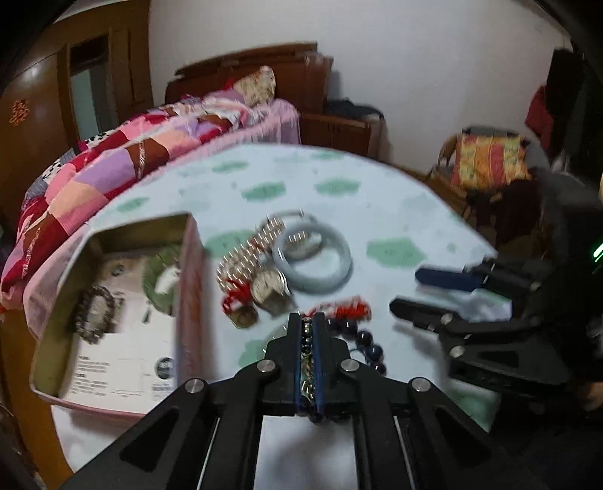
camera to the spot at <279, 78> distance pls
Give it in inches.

54.8 in.

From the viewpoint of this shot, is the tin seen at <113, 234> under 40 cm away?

yes

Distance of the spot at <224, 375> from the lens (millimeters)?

Estimated at 145 mm.

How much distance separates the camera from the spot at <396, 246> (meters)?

Somewhere near 0.242 m.

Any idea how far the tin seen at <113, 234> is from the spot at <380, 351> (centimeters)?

Roughly 29.8 cm.

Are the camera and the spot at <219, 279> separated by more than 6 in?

yes

